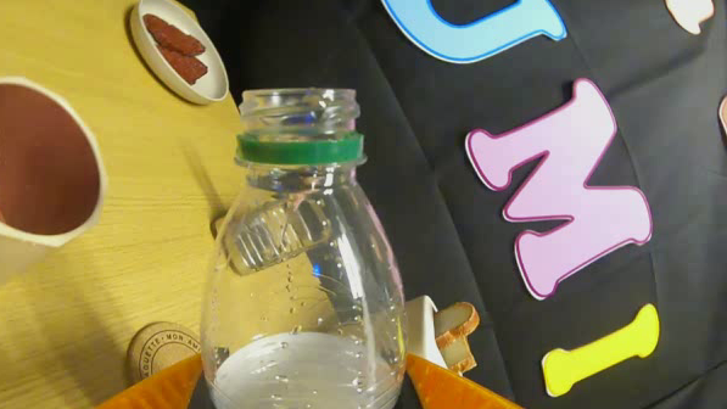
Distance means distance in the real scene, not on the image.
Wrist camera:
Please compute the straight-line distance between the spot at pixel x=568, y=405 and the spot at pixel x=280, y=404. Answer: 909 mm.
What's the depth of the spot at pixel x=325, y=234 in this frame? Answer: 97 mm.
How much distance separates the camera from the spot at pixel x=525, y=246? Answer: 659 mm.
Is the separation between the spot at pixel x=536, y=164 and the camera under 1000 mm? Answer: Yep.
